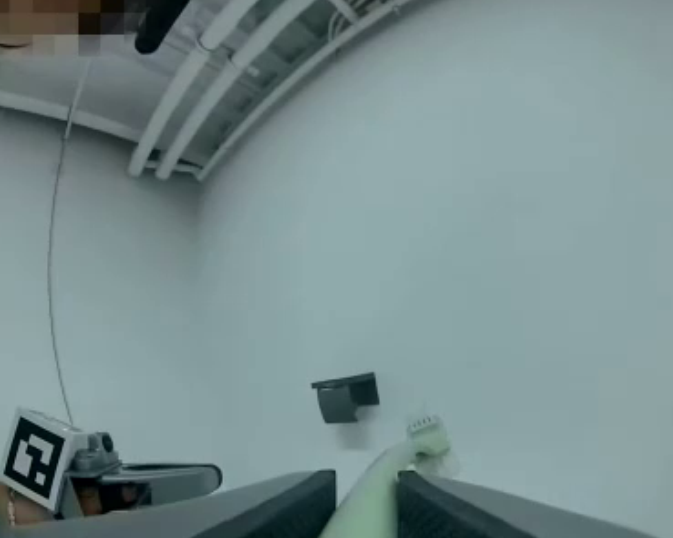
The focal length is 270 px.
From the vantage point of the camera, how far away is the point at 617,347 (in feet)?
1.303

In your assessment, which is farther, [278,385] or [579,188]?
[278,385]

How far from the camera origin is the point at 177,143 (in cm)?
150.5

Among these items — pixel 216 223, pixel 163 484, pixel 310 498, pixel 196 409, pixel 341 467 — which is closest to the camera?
pixel 310 498

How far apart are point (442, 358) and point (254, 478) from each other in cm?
107.0

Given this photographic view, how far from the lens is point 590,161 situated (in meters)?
0.523

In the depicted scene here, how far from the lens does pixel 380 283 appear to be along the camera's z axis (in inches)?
32.47

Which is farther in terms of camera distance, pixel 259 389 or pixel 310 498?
pixel 259 389

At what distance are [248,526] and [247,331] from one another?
1.256 meters

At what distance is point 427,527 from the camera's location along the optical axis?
0.061 metres

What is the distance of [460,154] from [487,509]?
869 millimetres

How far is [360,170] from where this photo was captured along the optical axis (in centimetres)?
98.2

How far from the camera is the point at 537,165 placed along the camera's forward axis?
23.94 inches

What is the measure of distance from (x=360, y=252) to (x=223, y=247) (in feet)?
3.050

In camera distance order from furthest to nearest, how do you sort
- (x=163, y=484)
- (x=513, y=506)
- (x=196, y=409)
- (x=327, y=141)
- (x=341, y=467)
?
1. (x=196, y=409)
2. (x=327, y=141)
3. (x=341, y=467)
4. (x=163, y=484)
5. (x=513, y=506)

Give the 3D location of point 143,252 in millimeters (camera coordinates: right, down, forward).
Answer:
(-1127, -141, 1500)

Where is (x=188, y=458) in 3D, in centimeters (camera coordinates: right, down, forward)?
(-82.3, 95.1, 116.1)

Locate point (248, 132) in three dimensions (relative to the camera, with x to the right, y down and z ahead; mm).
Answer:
(-523, -829, 1632)

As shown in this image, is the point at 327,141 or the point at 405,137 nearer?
the point at 405,137

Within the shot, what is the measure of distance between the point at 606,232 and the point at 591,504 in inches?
24.78

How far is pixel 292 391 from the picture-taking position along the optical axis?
968 mm

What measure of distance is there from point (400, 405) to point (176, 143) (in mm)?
1774

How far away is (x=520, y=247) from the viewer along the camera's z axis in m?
0.593
